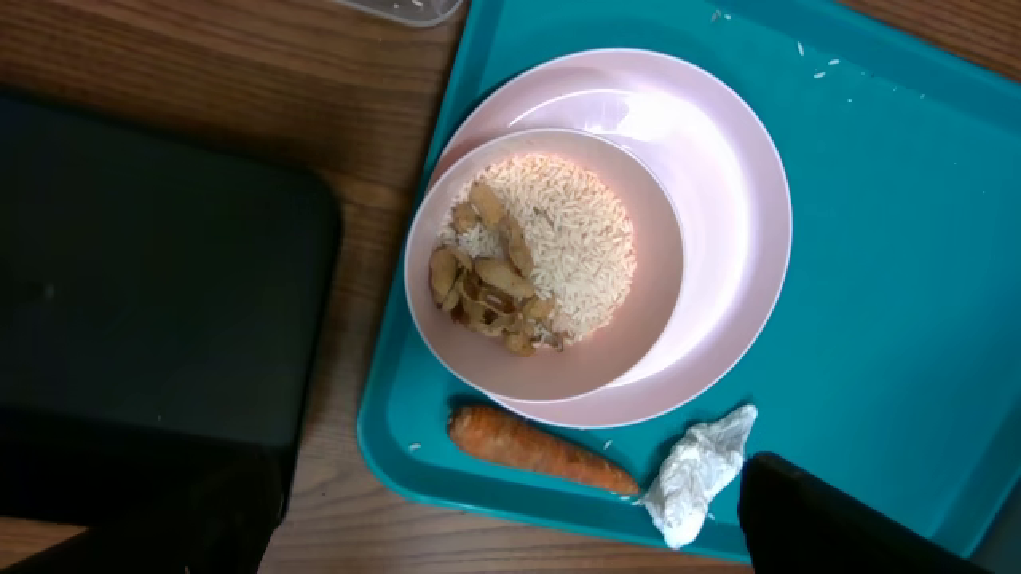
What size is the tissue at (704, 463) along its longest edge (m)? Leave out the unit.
0.086
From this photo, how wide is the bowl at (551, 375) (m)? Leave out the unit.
0.121
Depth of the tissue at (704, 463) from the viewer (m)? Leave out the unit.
0.296
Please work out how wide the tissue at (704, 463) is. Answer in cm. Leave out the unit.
3.8
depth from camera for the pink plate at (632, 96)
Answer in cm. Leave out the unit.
24.6
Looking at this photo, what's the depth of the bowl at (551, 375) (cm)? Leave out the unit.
24.9
